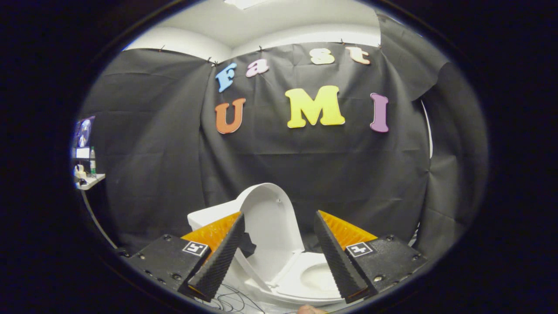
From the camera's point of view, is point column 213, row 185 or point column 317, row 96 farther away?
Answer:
point column 213, row 185
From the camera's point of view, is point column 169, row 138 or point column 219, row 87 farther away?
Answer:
point column 219, row 87
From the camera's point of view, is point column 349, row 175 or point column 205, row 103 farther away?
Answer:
point column 205, row 103
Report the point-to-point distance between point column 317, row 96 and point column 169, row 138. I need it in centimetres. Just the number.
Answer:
112.5
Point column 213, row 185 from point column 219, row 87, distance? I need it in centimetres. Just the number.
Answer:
102.2
